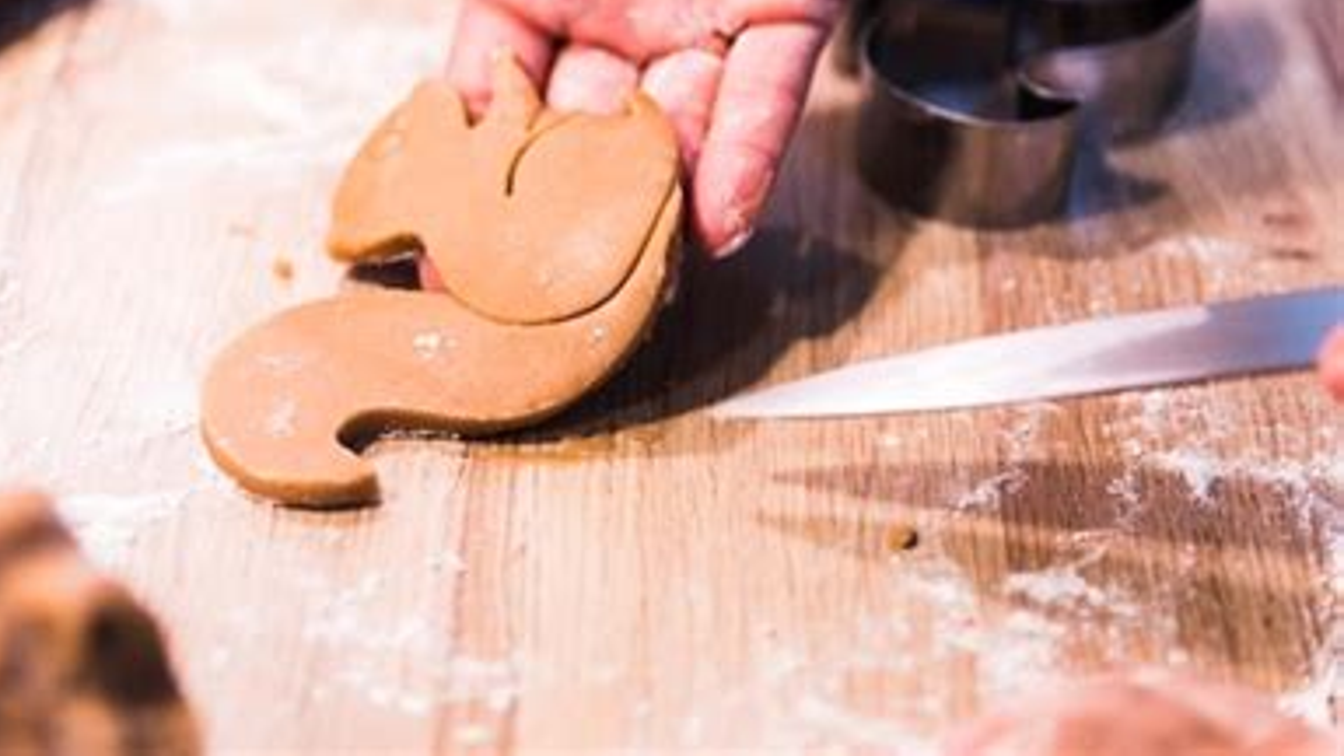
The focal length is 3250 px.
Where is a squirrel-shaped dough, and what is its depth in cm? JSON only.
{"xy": [488, 243], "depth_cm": 70.2}
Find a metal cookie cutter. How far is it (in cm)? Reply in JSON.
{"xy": [1016, 43], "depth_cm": 80.2}
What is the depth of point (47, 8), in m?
0.84
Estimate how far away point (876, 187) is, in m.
0.78
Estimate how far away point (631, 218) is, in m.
0.70
